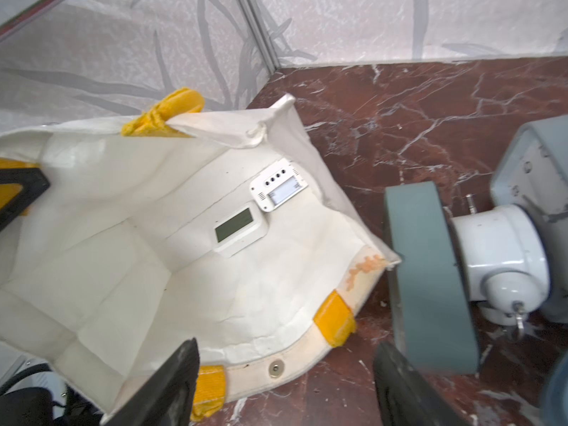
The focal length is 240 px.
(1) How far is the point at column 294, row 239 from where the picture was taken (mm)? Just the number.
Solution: 317
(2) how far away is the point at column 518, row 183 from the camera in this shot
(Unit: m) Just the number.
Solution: 0.245
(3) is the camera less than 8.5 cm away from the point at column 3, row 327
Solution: no
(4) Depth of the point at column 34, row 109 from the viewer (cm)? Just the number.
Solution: 40.0
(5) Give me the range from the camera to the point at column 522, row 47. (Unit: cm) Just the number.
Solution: 38.7
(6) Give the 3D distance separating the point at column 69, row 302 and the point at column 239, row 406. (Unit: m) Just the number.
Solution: 0.206
